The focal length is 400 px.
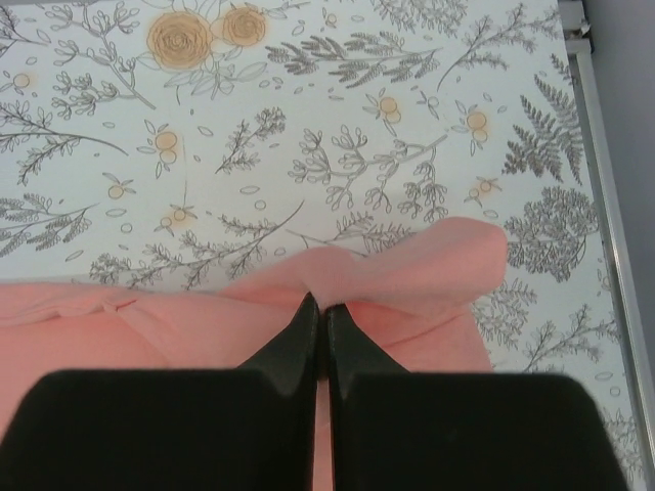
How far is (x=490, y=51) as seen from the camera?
0.26 metres

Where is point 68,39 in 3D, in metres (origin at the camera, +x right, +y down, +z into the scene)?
(-0.159, -0.129, 0.244)

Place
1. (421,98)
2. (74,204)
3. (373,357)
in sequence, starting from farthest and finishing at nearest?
(421,98) > (74,204) > (373,357)

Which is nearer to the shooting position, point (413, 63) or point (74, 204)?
point (74, 204)

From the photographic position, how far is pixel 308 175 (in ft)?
0.80

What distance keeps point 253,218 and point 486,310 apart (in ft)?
0.50

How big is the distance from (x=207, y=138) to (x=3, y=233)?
0.13 m

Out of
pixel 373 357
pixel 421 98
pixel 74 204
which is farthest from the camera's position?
pixel 421 98

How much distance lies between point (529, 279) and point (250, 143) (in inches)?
7.51

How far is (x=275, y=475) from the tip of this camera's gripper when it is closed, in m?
0.10

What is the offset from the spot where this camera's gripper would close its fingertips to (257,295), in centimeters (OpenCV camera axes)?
(-3.5, 0.4, 5.7)

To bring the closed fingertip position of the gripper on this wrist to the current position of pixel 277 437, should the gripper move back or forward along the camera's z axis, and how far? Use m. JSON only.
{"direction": "back", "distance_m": 0.102}

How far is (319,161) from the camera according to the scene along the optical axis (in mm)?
246

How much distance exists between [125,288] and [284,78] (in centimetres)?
15.8

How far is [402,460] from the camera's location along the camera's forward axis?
3.0cm

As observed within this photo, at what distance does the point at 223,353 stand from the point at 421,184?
15.2cm

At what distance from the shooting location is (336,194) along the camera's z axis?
0.802 feet

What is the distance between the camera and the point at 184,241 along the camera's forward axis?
235mm

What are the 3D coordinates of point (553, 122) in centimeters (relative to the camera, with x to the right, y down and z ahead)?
(14.7, -8.3, 25.9)

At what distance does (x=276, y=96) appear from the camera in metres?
0.25

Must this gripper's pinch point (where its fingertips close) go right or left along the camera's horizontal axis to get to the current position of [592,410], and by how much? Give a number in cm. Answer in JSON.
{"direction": "right", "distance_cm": 2.3}

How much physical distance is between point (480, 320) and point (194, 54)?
9.45 inches

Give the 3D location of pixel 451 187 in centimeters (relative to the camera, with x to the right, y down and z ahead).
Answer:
(7.7, -3.9, 25.0)

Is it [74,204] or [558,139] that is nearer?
[74,204]

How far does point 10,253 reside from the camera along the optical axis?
228mm

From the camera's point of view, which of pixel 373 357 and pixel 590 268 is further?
pixel 590 268

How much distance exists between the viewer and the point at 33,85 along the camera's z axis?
0.24 m
